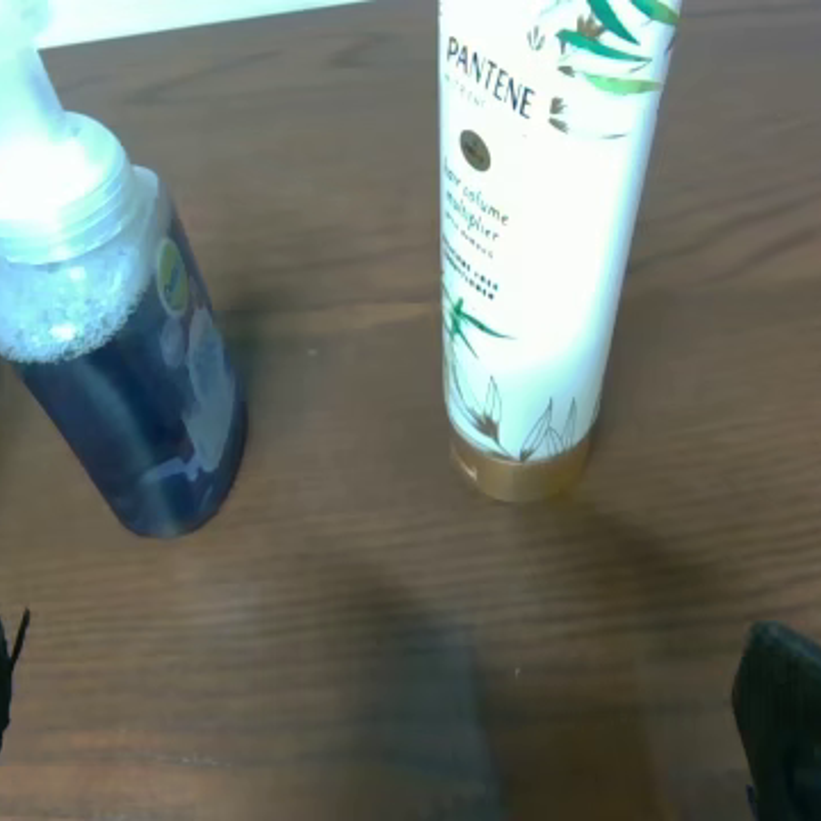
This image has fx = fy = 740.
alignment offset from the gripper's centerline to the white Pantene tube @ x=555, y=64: 3 cm right / 7 cm up
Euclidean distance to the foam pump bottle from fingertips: 13 cm
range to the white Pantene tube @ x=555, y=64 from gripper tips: 11 cm
